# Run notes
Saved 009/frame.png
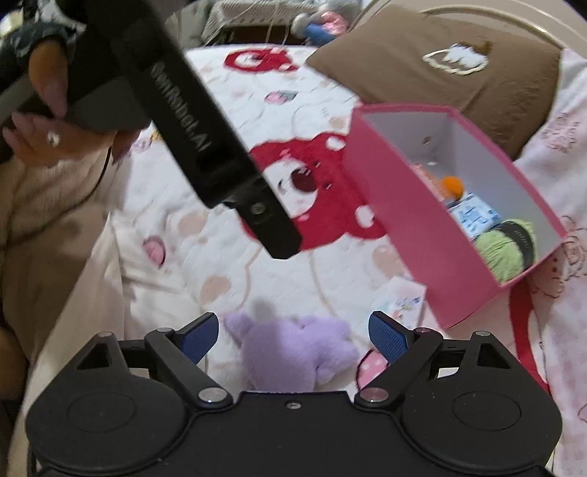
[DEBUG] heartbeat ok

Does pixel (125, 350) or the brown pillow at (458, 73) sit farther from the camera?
the brown pillow at (458, 73)
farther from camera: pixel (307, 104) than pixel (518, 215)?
yes
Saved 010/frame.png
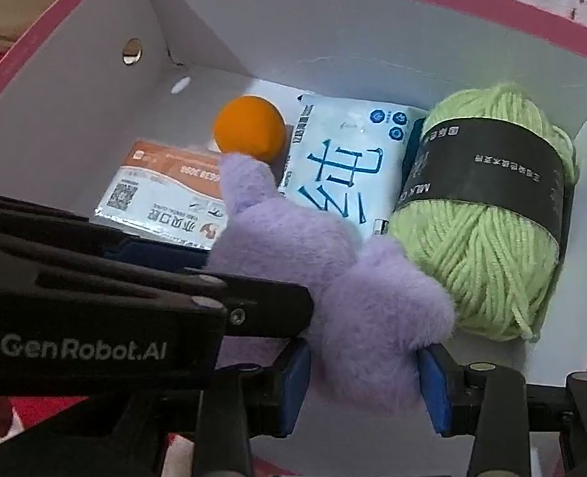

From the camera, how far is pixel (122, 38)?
0.268 m
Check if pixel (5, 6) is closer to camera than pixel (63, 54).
no
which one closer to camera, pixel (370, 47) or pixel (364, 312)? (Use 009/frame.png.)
pixel (364, 312)
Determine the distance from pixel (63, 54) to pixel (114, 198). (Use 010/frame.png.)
0.091 m
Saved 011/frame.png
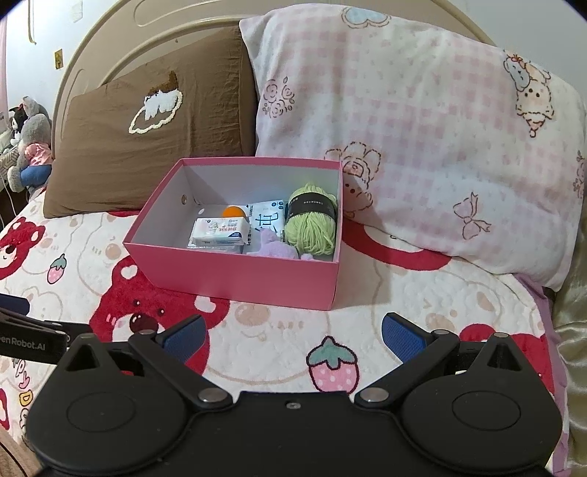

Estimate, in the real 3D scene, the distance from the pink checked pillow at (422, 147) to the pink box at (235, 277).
0.331 m
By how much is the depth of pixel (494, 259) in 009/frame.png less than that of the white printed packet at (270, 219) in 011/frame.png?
0.183 m
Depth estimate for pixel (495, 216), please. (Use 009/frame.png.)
0.318 m
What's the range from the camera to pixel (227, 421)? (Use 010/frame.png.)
0.075 m
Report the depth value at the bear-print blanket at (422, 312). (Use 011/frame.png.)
0.347 m
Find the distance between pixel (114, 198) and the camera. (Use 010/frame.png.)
0.238 m
